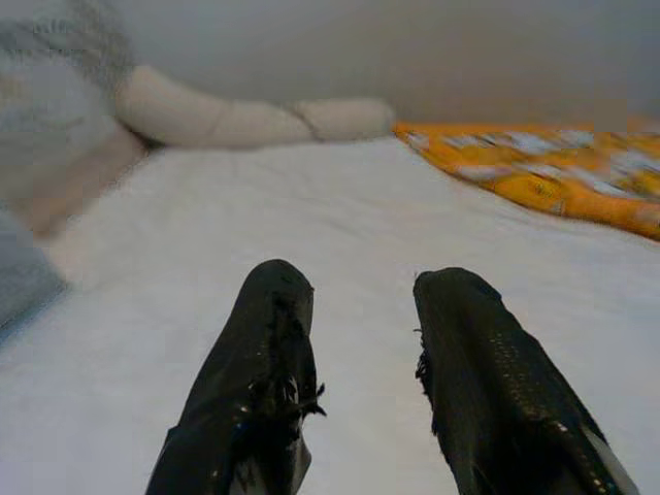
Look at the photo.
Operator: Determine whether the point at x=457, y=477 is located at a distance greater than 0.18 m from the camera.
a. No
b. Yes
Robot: a.
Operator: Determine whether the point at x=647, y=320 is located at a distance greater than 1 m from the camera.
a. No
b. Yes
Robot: a.
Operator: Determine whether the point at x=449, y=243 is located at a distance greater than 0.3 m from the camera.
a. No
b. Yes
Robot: b.
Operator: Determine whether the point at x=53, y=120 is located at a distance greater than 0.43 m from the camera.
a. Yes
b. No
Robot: a.
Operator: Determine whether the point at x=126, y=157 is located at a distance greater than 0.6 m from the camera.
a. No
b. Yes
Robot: b.
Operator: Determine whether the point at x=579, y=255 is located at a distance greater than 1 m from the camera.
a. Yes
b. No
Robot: b.
